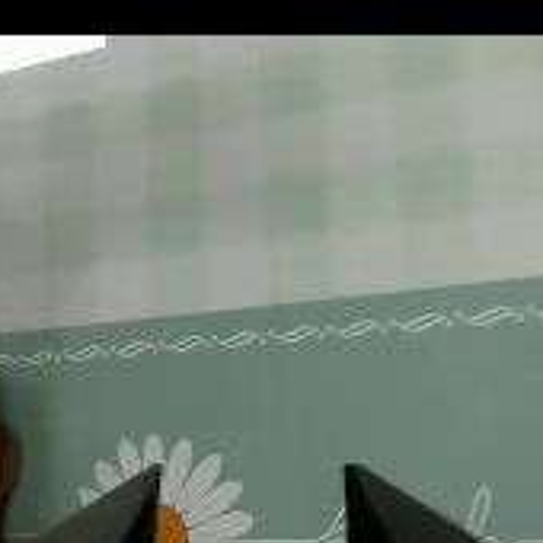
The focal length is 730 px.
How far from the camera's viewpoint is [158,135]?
48.0cm

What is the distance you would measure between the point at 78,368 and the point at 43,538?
0.330 metres

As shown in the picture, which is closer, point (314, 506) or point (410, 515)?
point (410, 515)

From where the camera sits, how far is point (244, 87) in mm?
468

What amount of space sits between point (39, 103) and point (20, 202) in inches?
2.83

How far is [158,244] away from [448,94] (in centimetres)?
19.2

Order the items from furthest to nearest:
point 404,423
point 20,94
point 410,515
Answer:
point 20,94
point 404,423
point 410,515

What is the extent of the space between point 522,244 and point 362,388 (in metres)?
0.111

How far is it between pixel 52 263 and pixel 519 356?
0.974 ft

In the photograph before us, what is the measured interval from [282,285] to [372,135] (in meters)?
0.100

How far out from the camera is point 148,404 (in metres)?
0.437

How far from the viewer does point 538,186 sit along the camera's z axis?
0.392 m

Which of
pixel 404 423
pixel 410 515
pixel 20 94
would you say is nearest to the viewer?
pixel 410 515

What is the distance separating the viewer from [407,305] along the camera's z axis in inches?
15.71

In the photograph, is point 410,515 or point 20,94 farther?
point 20,94

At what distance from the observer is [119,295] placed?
46.2 cm

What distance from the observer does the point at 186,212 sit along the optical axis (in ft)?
1.506

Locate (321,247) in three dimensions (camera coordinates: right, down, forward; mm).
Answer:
(28, -14, 424)

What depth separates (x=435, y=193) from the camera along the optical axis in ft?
1.345

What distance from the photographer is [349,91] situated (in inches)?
17.48

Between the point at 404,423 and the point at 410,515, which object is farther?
the point at 404,423

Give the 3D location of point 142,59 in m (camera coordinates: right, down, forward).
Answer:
(-0.086, -0.140, 0.500)

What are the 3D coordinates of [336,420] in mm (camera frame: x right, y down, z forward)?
(36, 81, 396)
